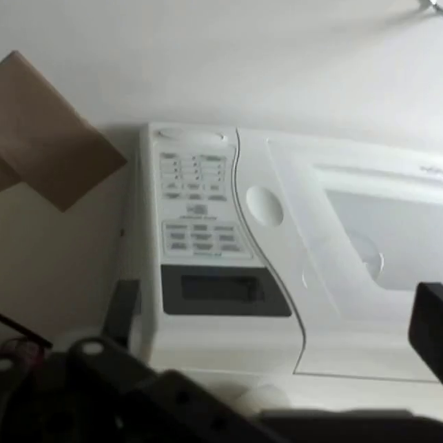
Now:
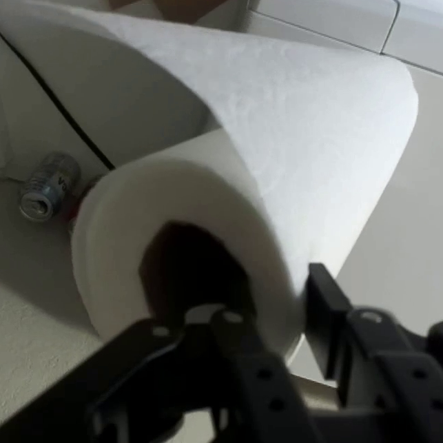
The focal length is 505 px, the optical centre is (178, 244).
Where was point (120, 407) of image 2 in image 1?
on the gripper
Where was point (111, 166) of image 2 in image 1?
[26, 331]
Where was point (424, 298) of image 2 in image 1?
out of view
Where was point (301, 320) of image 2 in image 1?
on the gripper
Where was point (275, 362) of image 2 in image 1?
on the gripper
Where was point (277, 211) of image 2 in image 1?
out of view
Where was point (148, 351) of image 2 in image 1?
on the gripper
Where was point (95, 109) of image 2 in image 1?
out of view
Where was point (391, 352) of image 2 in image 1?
on the gripper
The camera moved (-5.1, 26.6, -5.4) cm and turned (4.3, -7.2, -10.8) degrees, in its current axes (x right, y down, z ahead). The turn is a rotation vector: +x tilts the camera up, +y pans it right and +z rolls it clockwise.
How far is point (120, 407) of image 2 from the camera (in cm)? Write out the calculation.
Same point in image 1: it moves with the camera, so can't triangulate
Depth by eye ≈ 10.0 cm
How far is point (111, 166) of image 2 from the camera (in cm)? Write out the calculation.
Same point in image 1: (26, 331)
Lens distortion: small
With the camera's turn undone = (26, 331) rotated by (-4.3, 7.2, 10.8) degrees = (74, 343)
Shift in y = 343 - 166 = 177 px
Pixels from centre = 343 - 244 = 99 px
Depth = (focal length · move down - pixels from centre · move ahead) / shift = (505 · 26.6 - 99 · (-5.4)) / 177 = (13433 - (-534.6)) / 177 = 13967.6 / 177 = 78.9 cm
